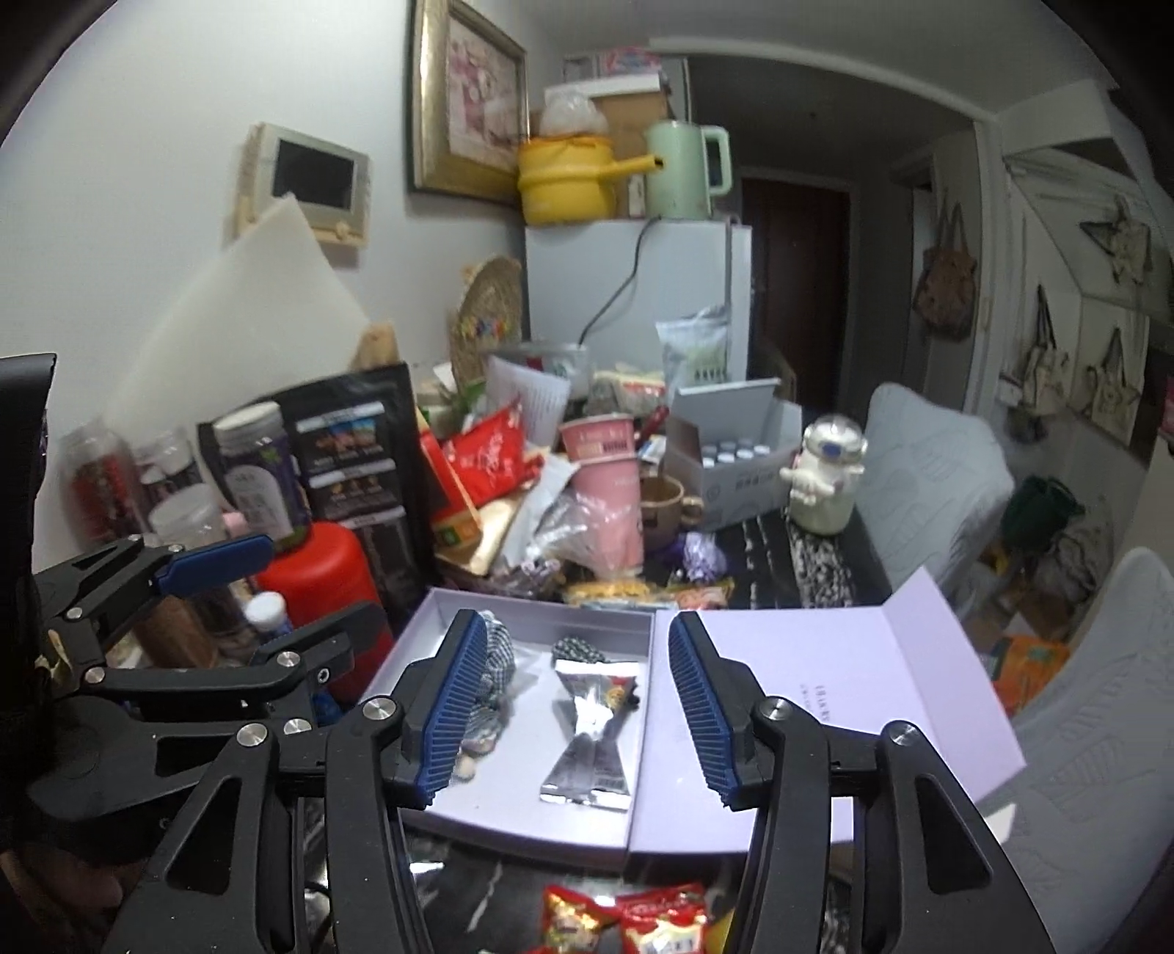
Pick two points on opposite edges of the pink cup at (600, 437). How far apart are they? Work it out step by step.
True size ≈ 7.7 cm
Opposite edges: (563, 442), (633, 433)
Size in pixels = √((633 − 563)² + (442 − 433)²) = 71 px
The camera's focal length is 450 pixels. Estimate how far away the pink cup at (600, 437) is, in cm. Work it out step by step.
Distance = focal length × true size ÷ size in pixels = 450 × 7.7 ÷ 71 = 48.8 cm
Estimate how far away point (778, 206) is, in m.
2.805
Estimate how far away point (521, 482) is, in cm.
51.2
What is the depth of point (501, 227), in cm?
95.6
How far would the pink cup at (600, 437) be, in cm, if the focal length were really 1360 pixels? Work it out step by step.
Distance = focal length × true size ÷ size in pixels = 1360 × 7.7 ÷ 71 = 147.5 cm
